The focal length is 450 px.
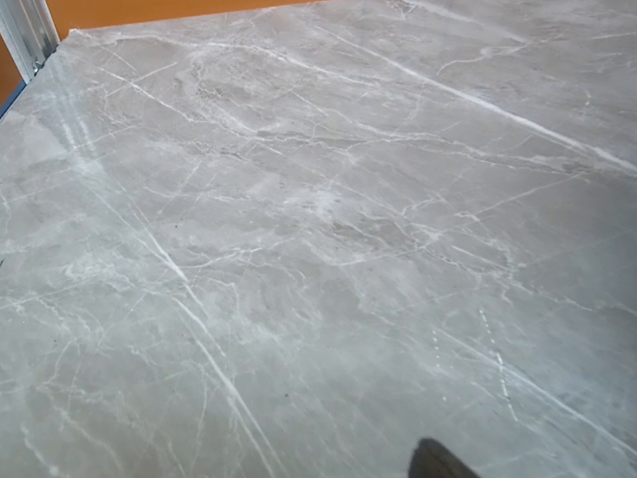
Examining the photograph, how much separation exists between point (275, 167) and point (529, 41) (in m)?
0.19

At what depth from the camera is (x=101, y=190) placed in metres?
0.25

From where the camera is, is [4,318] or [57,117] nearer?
[4,318]

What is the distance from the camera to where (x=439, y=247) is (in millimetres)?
225

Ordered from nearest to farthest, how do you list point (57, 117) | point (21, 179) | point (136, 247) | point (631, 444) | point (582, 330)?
1. point (631, 444)
2. point (582, 330)
3. point (136, 247)
4. point (21, 179)
5. point (57, 117)

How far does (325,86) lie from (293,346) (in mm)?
185

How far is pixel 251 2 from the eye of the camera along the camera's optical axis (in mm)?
417

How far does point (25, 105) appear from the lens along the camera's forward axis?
315mm

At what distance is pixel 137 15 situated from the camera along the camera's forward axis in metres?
0.42

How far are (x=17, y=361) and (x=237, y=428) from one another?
0.11 meters

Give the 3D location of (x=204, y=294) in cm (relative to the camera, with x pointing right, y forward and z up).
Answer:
(-5.4, 20.6, -2.5)

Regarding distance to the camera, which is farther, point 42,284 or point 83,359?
point 42,284

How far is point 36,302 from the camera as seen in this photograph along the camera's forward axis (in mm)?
200

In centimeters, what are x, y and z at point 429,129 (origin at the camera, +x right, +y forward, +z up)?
(5.8, 28.0, 5.9)

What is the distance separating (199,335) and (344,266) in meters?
0.07

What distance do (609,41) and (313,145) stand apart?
195mm

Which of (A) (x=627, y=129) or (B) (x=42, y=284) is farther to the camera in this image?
(A) (x=627, y=129)

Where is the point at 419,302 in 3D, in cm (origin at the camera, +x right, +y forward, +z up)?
(3.8, 20.7, -2.4)

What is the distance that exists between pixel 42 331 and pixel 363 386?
0.478 ft

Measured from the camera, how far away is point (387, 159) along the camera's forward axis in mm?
264

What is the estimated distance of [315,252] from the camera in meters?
0.22

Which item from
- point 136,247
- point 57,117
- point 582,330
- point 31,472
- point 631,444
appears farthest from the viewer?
point 57,117

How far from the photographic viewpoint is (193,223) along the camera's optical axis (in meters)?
0.23
